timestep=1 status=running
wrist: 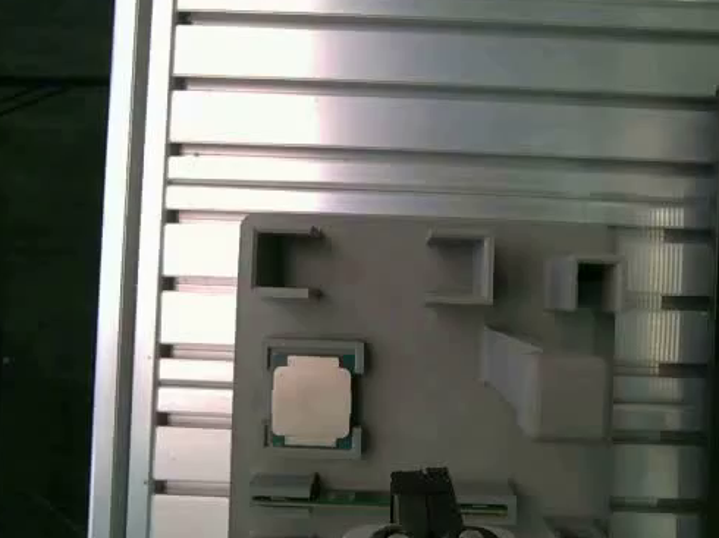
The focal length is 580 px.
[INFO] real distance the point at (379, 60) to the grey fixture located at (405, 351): 17.2 centimetres
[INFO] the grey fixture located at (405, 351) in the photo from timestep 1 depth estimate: 33.3 centimetres
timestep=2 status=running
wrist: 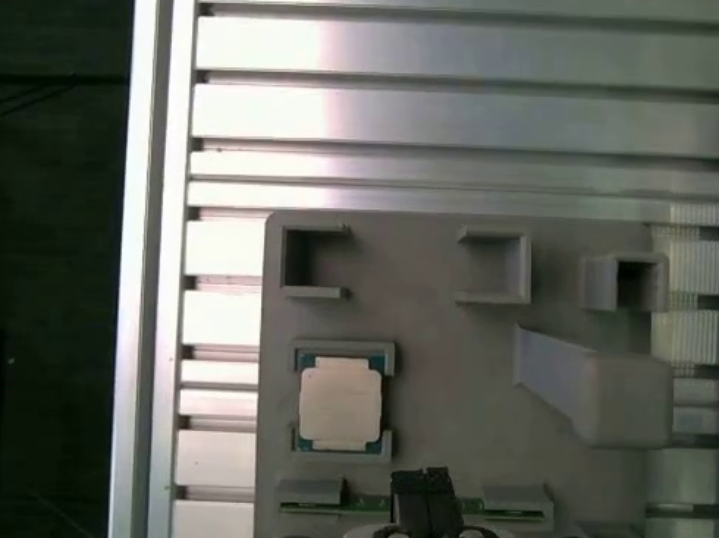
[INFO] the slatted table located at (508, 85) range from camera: 33.2 centimetres
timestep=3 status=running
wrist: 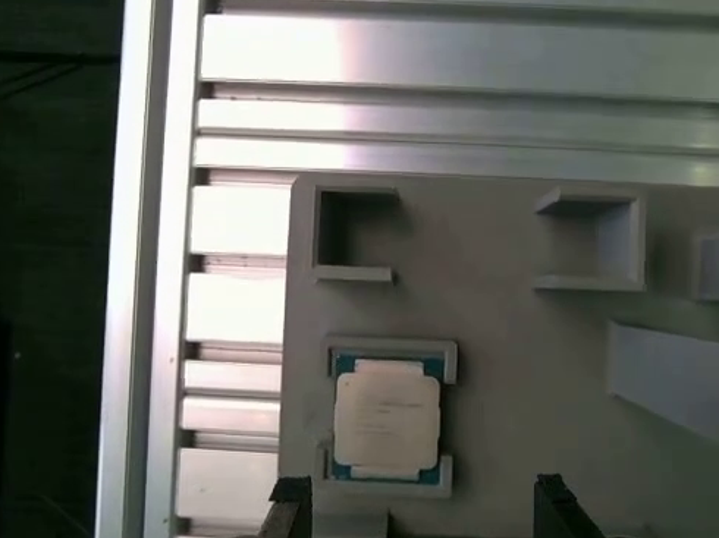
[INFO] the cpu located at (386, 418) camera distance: 23.8 centimetres
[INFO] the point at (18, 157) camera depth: 117.1 centimetres
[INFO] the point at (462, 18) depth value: 26.5 centimetres
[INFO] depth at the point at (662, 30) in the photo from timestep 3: 25.6 centimetres
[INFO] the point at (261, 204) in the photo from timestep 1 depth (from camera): 34.8 centimetres
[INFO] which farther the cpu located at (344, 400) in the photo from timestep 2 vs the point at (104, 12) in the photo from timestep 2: the point at (104, 12) in the photo from timestep 2
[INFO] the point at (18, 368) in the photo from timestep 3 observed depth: 115.6 centimetres
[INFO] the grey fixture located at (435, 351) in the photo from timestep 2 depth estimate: 32.3 centimetres
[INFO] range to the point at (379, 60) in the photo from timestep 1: 34.6 centimetres
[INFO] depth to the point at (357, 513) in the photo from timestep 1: 32.6 centimetres
